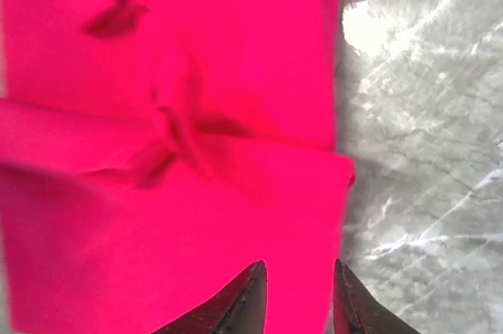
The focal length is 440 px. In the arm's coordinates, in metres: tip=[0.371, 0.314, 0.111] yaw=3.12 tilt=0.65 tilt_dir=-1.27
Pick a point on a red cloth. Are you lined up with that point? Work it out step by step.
Red cloth: at (157, 142)
Going straight down, the gripper lands at: (336, 222)
Error right in the image ≈ -0.088 m
Error up in the image ≈ 0.038 m
Image right, in the arm's axes = (cos(yaw), sin(yaw)) = (cos(3.12), sin(3.12)) = (-1.000, 0.022)
Image up, in the arm's axes = (-sin(yaw), cos(yaw)) = (-0.022, -1.000)
Move = error right · image right + error up · image up = -0.088 · (-1.000, 0.022) + 0.038 · (-0.022, -1.000) = (0.087, -0.040) m
Target = tip + move = (0.371, 0.314) + (0.087, -0.040) = (0.458, 0.274) m
Distance to move = √(0.087² + (-0.040)²) = 0.096 m
Lined up (within 0.02 m)? 0.096 ≥ 0.02, so no
